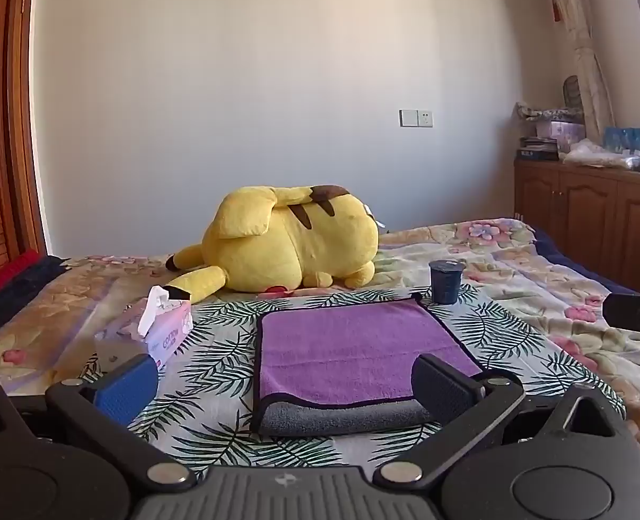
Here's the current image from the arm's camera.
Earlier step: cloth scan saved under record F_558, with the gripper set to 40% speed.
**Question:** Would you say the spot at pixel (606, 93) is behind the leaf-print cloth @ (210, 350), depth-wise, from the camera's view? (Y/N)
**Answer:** Y.

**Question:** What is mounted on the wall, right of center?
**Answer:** It is a pair of white switch or socket plates.

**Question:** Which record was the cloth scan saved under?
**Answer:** The cloth scan was saved under record F_558.

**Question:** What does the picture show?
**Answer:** A gripper faces a bed holding a yellow plush toy, a tissue pack, a dark cup and a purple and grey cloth on a leaf-patterned sheet.

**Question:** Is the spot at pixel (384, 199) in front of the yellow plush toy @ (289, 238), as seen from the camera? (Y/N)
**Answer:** N.

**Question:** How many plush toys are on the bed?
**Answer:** Just one.

